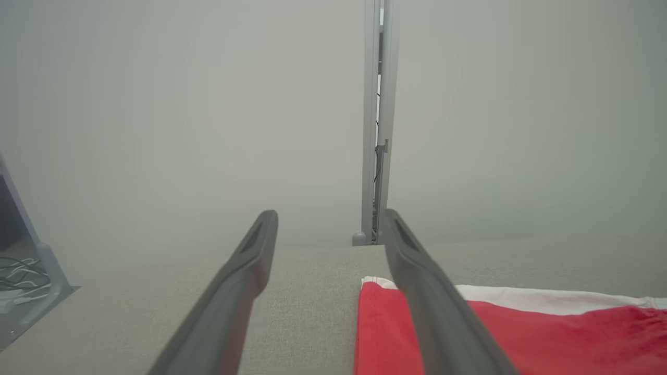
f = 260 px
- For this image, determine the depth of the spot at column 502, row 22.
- around 0.549 m
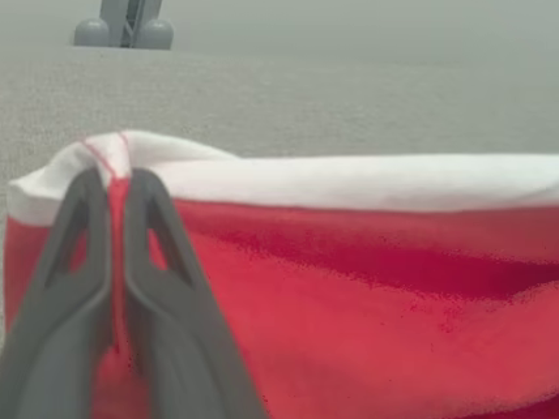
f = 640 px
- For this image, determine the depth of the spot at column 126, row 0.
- around 0.649 m
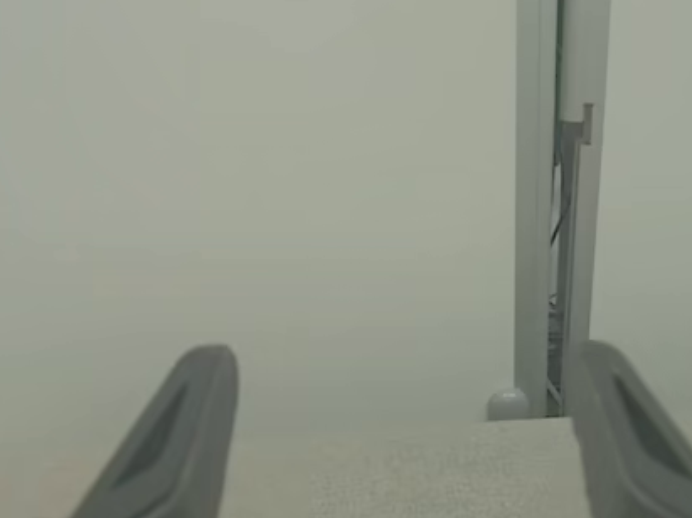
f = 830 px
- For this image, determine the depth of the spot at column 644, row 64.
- around 0.646 m
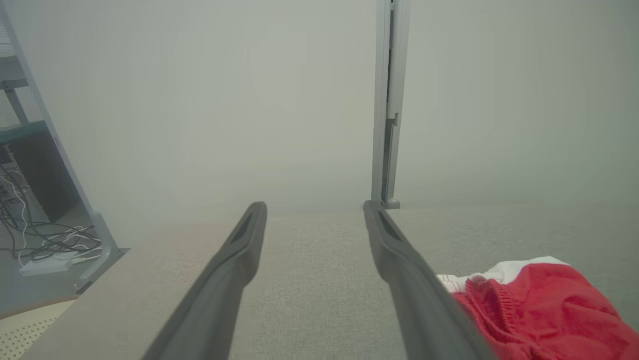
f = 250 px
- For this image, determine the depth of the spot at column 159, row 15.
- around 0.555 m
